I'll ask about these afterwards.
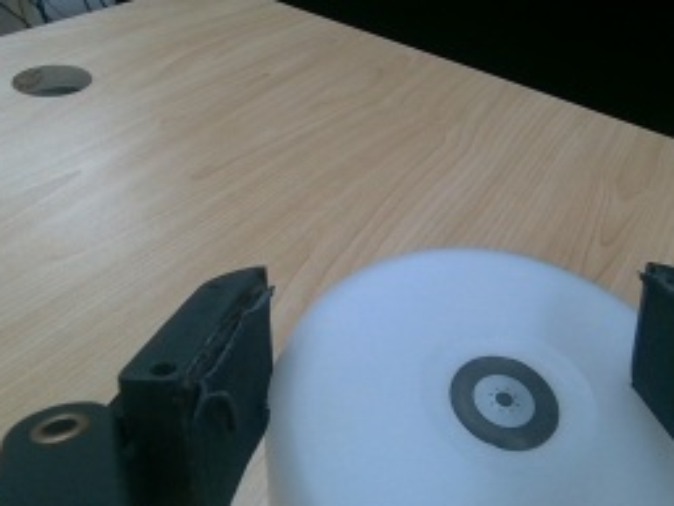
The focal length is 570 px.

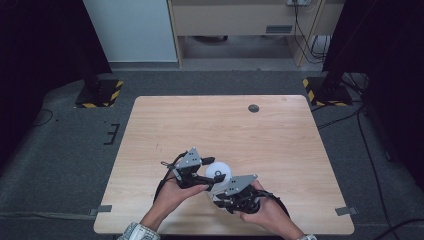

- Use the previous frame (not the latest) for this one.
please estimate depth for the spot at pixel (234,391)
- It's roughly 3.1 inches from the lens.
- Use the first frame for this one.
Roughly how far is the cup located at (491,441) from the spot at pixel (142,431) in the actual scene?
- About 2.1 inches.
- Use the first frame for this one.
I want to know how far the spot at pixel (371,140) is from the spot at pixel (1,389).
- Best guess: 10.2 inches.
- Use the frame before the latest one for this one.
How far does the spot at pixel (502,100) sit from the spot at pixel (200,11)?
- approx 11.3 inches
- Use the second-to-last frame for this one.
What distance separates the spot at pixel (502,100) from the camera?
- 18.0 inches or so.
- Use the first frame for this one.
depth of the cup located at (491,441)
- I'd estimate 3.6 inches.
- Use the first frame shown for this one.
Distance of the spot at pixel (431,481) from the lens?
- Roughly 3.3 inches.
